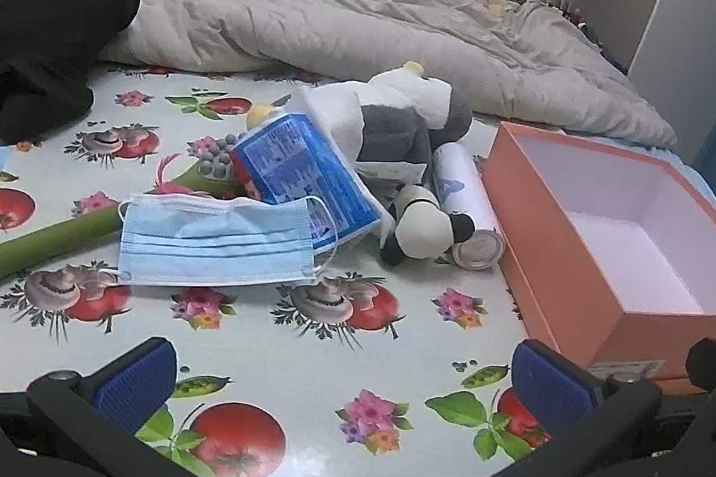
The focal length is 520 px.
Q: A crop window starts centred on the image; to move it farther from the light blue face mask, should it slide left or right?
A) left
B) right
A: B) right
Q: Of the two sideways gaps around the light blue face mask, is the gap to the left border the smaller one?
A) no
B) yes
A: B) yes
